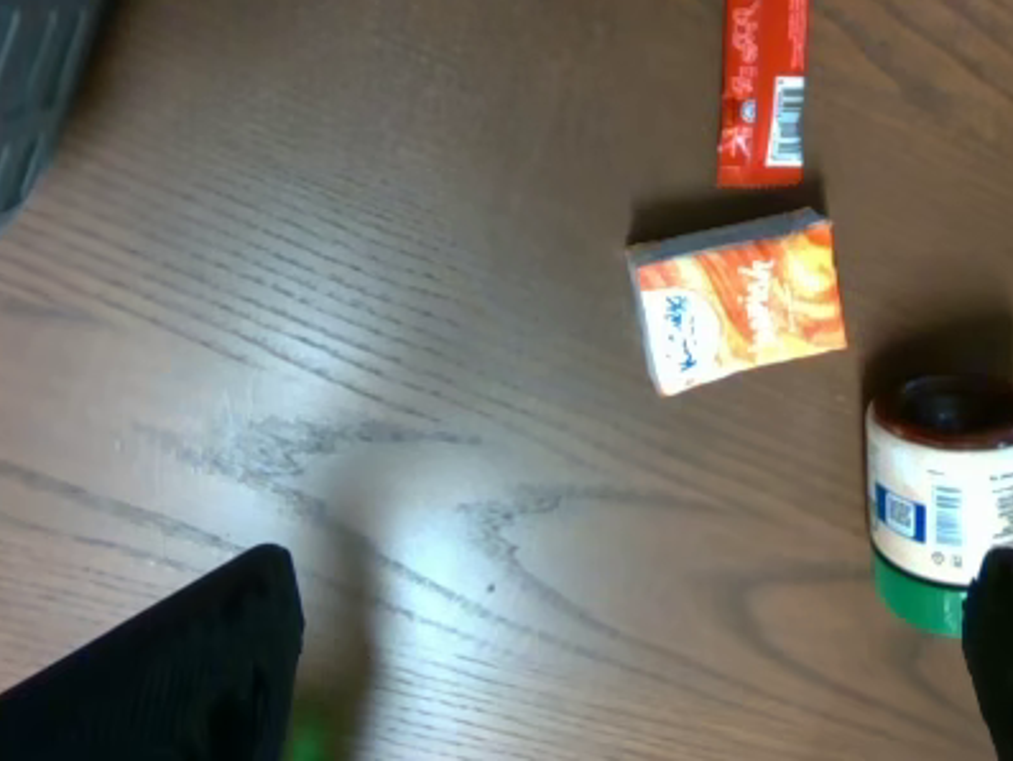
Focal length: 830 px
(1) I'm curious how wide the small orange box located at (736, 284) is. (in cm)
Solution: 7.1 cm
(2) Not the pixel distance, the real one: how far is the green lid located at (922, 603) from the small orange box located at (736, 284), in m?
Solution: 0.148 m
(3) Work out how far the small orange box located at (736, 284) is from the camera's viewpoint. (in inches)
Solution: 11.5 in
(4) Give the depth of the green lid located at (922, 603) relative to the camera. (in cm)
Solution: 32.1 cm
